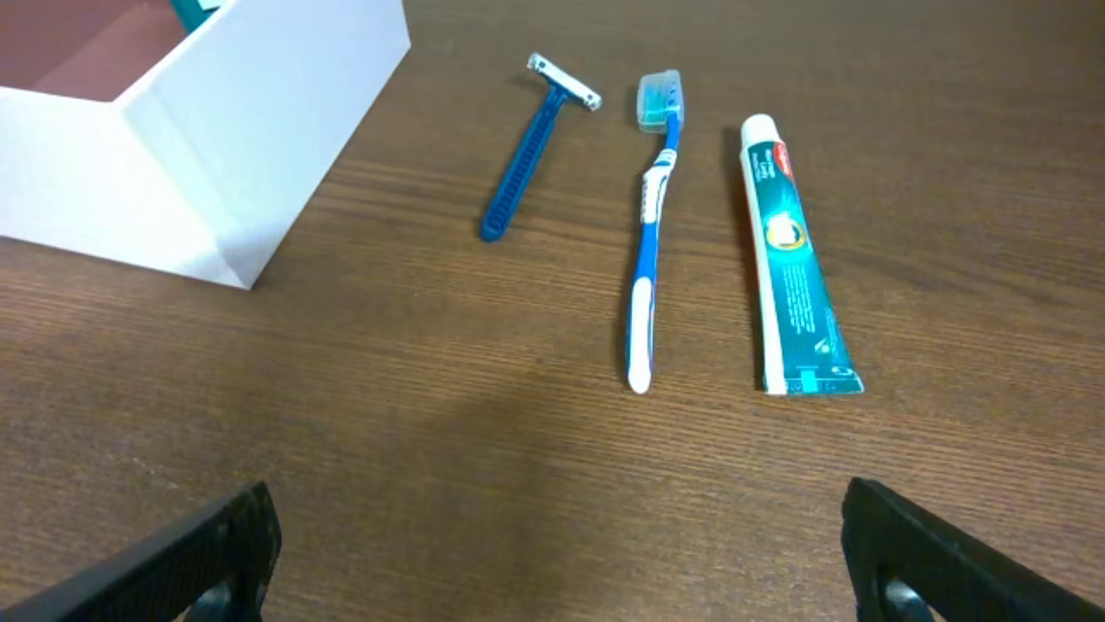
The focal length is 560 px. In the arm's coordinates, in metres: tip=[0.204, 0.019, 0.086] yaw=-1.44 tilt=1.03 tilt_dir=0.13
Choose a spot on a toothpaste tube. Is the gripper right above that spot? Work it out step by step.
Toothpaste tube: pixel (807, 363)
Spot straight below the gripper: (543, 596)
Offset right in the picture ≈ 0.098 m
Offset up in the picture ≈ 0.079 m
Picture right, in the arm's axes = (cos(yaw), sin(yaw)) = (cos(-1.44), sin(-1.44)) = (0.130, -0.991)
Picture up, in the arm's axes = (-sin(yaw), cos(yaw)) = (0.991, 0.130)
Move = offset right × picture right + offset up × picture up = 0.098 × (0.130, -0.991) + 0.079 × (0.991, 0.130) = (0.091, -0.087) m
Target = tip + move = (0.204, 0.019) + (0.091, -0.087) = (0.295, -0.068) m
Distance to move = √(0.091² + (-0.087)²) = 0.126 m
Lined up (within 0.02 m)? 0.126 ≥ 0.02, so no
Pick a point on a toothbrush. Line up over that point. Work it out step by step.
Toothbrush: pixel (662, 87)
Spot straight below the gripper: (543, 596)
Offset right in the picture ≈ 0.060 m
Offset up in the picture ≈ 0.244 m
Picture right, in the arm's axes = (cos(yaw), sin(yaw)) = (cos(-1.44), sin(-1.44)) = (0.130, -0.991)
Picture up, in the arm's axes = (-sin(yaw), cos(yaw)) = (0.991, 0.130)
Move = offset right × picture right + offset up × picture up = 0.060 × (0.130, -0.991) + 0.244 × (0.991, 0.130) = (0.250, -0.028) m
Target = tip + move = (0.204, 0.019) + (0.250, -0.028) = (0.454, -0.009) m
Distance to move = √(0.250² + (-0.028)²) = 0.252 m
Lined up before moving (within 0.02 m)? 0.252 ≥ 0.02, so no
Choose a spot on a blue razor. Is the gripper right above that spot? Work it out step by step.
Blue razor: pixel (565, 87)
Spot straight below the gripper: (543, 596)
Offset right in the picture ≈ 0.008 m
Offset up in the picture ≈ 0.241 m
Picture right, in the arm's axes = (cos(yaw), sin(yaw)) = (cos(-1.44), sin(-1.44)) = (0.130, -0.991)
Picture up, in the arm's axes = (-sin(yaw), cos(yaw)) = (0.991, 0.130)
Move = offset right × picture right + offset up × picture up = 0.008 × (0.130, -0.991) + 0.241 × (0.991, 0.130) = (0.240, 0.023) m
Target = tip + move = (0.204, 0.019) + (0.240, 0.023) = (0.444, 0.042) m
Distance to move = √(0.240² + 0.023²) = 0.241 m
Lined up (within 0.02 m)? 0.241 ≥ 0.02, so no
